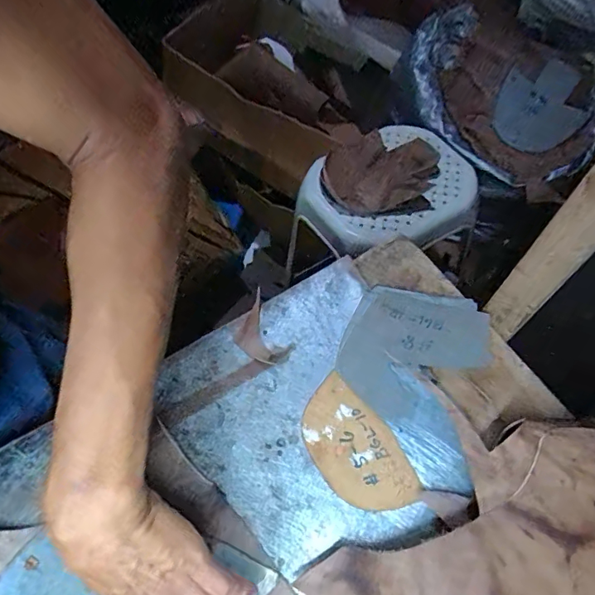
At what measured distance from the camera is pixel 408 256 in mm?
510

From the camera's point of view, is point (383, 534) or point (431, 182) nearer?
point (383, 534)

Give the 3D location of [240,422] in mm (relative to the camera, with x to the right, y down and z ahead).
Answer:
(-51, 113, 424)

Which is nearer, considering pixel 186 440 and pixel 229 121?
pixel 186 440

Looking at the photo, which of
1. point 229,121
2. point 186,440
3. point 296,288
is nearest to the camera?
point 186,440

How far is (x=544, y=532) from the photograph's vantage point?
0.32 meters

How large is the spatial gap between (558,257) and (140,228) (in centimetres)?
31.8

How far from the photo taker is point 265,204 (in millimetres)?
1482

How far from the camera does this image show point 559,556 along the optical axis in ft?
1.02

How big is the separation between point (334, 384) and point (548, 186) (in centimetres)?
79.4

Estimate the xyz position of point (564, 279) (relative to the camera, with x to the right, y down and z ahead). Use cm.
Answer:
(22.3, -1.4, 39.4)

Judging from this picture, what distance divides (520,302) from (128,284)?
1.103 feet

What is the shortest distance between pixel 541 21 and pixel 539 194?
0.45 metres

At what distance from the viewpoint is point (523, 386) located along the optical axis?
0.44 meters

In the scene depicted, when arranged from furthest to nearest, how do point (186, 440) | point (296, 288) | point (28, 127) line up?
point (296, 288) → point (186, 440) → point (28, 127)

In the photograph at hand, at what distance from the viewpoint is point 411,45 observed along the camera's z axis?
1.13m

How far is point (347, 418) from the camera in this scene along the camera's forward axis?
16.71 inches

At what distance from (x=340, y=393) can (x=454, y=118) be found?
33.45 inches

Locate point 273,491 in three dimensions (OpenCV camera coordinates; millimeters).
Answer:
(-21, 167, 397)

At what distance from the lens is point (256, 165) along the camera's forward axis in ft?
4.62

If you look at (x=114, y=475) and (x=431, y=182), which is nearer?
(x=114, y=475)

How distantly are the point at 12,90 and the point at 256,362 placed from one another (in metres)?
0.28

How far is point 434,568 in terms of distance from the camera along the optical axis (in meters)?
0.31
